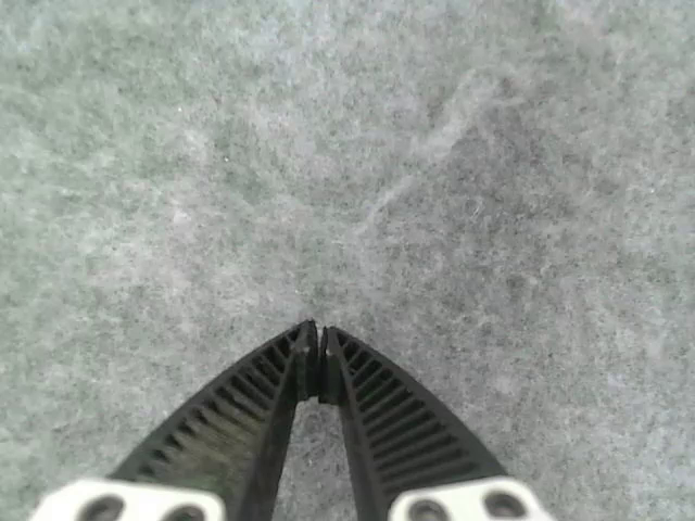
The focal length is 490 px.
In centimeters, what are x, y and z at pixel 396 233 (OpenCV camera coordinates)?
(1.6, -0.7, 14.7)

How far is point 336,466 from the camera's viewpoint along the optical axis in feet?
0.461

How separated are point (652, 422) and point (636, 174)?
0.258ft

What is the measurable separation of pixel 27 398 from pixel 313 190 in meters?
0.095

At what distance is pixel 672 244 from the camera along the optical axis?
0.522ft

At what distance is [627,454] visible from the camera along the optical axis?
0.152 meters

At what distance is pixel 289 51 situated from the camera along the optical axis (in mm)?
146

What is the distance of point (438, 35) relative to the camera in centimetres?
15.3

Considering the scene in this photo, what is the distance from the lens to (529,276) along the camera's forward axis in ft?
0.498

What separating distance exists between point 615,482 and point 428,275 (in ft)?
0.282

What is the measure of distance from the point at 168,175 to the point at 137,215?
0.046 feet

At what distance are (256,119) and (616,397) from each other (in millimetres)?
138

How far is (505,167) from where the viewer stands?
0.153 m

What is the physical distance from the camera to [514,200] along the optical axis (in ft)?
0.501

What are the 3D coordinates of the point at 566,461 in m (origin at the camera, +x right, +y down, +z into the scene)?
(0.068, 0.062, 0.149)

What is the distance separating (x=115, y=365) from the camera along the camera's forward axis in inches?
5.29

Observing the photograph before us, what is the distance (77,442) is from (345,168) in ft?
0.345

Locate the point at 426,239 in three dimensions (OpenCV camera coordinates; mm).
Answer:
(25, -5, 148)
